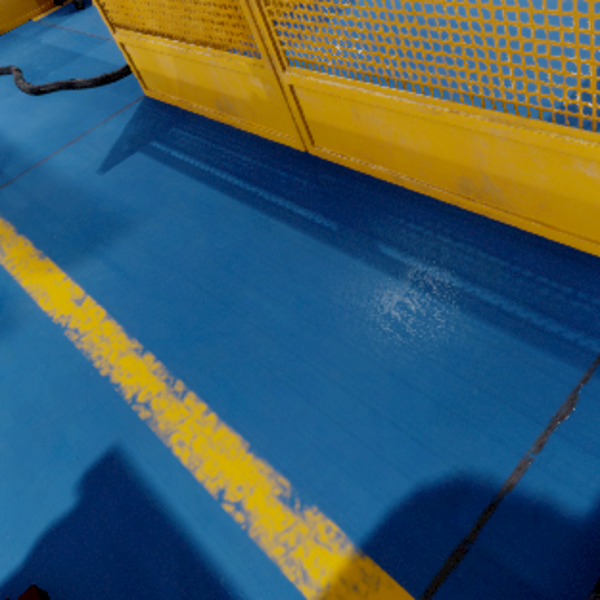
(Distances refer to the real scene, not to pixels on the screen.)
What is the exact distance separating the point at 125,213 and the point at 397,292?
189 centimetres

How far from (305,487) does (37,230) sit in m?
2.62

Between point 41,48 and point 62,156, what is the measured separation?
287cm

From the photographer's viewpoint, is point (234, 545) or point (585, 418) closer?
point (585, 418)

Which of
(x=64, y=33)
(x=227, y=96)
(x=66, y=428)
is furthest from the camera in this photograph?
(x=64, y=33)

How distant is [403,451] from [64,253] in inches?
94.0

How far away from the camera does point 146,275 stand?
3.18 meters

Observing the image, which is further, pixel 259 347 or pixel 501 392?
pixel 259 347

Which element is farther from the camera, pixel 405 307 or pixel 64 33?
pixel 64 33

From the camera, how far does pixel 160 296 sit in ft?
9.93

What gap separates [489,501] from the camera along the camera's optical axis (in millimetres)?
1826

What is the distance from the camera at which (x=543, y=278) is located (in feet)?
7.50

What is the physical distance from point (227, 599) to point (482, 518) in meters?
0.79

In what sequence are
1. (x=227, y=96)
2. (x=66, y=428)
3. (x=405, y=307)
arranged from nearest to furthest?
(x=405, y=307) < (x=66, y=428) < (x=227, y=96)

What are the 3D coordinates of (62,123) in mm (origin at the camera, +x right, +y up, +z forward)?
(-1858, 1413, 4949)

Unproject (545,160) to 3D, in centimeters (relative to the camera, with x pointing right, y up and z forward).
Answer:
(91, 52, 215)

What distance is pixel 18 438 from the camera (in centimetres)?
271

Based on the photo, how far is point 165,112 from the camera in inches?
176

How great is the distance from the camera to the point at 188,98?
4281 mm

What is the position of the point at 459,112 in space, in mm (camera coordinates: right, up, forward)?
(629, 742, 2306)

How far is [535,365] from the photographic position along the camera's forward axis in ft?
6.75

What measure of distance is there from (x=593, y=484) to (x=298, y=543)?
0.90m

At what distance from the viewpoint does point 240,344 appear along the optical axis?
2.62 metres
